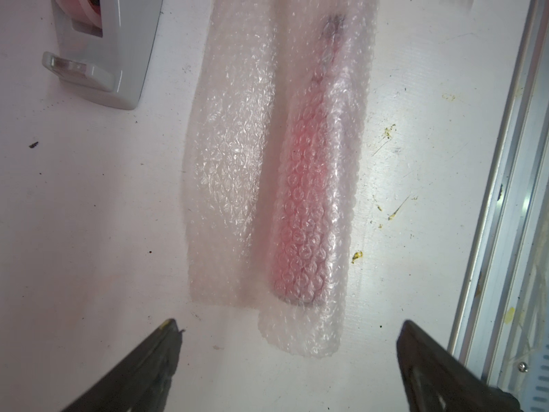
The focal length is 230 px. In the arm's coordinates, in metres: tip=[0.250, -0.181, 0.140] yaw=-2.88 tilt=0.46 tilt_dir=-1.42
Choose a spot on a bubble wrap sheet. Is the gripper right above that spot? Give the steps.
Bubble wrap sheet: pixel (306, 255)
Going straight down, the gripper lands at: (279, 273)
Gap right in the picture: about 0.018 m
Gap up in the picture: about 0.014 m
Picture right, in the arm's axes = (cos(yaw), sin(yaw)) = (cos(-2.88), sin(-2.88)) = (-0.966, -0.259)
Picture up, in the arm's axes = (-sin(yaw), cos(yaw)) = (0.259, -0.966)
Move = gap right * picture right + gap up * picture up = 0.018 * (-0.966, -0.259) + 0.014 * (0.259, -0.966) = (-0.014, -0.018) m
Goal = tip + move = (0.250, -0.181) + (-0.014, -0.018) = (0.236, -0.199) m
Distance to move = sqrt((-0.014)^2 + (-0.018)^2) = 0.023 m
Lined up (within 0.02 m)? 0.023 >= 0.02, so no
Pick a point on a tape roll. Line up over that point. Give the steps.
Tape roll: pixel (89, 14)
Going straight down, the gripper lands at: (279, 273)
Gap right in the picture: about -0.141 m
Gap up in the picture: about 0.180 m
Picture right, in the arm's axes = (cos(yaw), sin(yaw)) = (cos(-2.88), sin(-2.88)) = (-0.966, -0.259)
Picture up, in the arm's axes = (-sin(yaw), cos(yaw)) = (0.259, -0.966)
Move = gap right * picture right + gap up * picture up = -0.141 * (-0.966, -0.259) + 0.180 * (0.259, -0.966) = (0.183, -0.137) m
Goal = tip + move = (0.250, -0.181) + (0.183, -0.137) = (0.433, -0.318) m
Distance to move = sqrt(0.183^2 + (-0.137)^2) = 0.229 m
Already lined up (within 0.02 m)? 0.229 >= 0.02, so no
